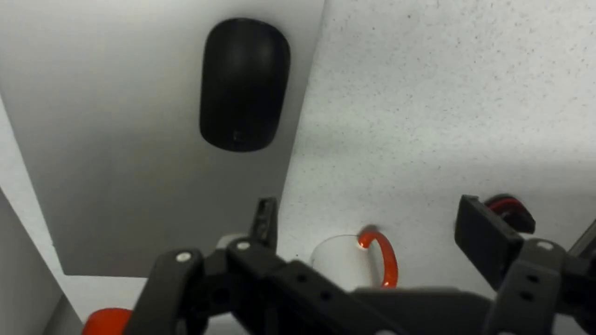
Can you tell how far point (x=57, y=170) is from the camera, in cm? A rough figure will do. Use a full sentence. Point (x=57, y=170) lies at roughly 33 centimeters from the camera.
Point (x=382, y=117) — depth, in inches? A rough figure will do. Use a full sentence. Relative to the camera, point (x=382, y=117) sits at a depth of 13 inches.
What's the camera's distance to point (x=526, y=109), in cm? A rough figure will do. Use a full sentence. Looking through the camera, point (x=526, y=109) is about 33 centimeters away.
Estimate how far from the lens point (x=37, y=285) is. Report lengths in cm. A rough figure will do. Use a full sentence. From the lens, point (x=37, y=285) is about 51 centimeters away.
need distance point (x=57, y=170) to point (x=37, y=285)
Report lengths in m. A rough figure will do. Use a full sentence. The real-world distance between point (x=57, y=170) and point (x=37, y=285) is approximately 0.29 meters.
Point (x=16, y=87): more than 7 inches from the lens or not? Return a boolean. True
